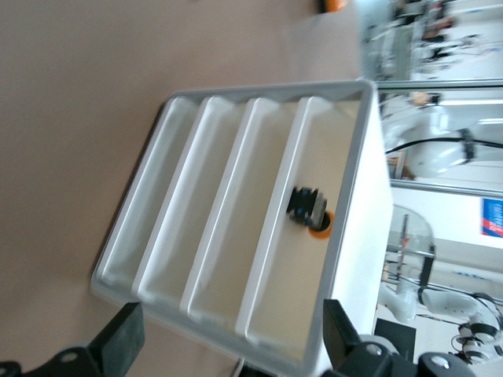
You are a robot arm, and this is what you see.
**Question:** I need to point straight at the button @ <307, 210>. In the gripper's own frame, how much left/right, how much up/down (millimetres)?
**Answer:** The alignment correction needed for the button @ <307, 210> in the gripper frame is 65 mm to the right and 29 mm up.

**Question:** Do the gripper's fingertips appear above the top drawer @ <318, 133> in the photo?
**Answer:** No.

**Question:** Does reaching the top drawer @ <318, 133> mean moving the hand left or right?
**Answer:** I'd say right.

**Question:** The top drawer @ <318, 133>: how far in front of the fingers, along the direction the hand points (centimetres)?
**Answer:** Approximately 18.9 cm.

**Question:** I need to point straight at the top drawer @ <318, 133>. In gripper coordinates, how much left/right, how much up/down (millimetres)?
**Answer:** It's 83 mm to the right and 111 mm up.

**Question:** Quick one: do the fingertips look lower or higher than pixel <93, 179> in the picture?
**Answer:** The fingertips are lower in the picture.

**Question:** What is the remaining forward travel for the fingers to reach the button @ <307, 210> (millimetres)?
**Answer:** 154 mm along the approach axis.

